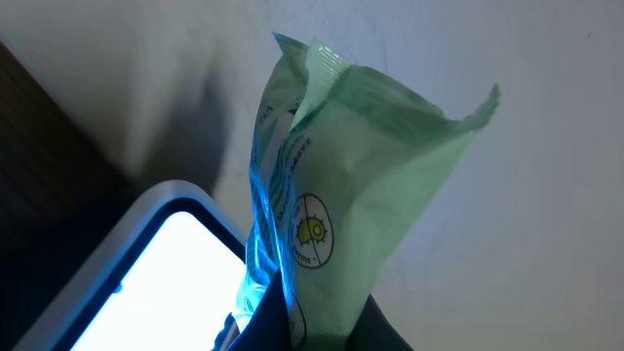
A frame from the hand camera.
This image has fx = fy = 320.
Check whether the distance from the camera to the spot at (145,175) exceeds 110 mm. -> Yes
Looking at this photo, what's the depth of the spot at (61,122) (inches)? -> Roughly 7.2 in
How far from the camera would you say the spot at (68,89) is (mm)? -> Roughly 189 mm
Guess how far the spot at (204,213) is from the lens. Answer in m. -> Roughly 0.148 m
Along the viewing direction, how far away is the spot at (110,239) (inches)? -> Roughly 4.4 in
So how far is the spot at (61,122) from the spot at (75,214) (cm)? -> Roughly 5.5 cm
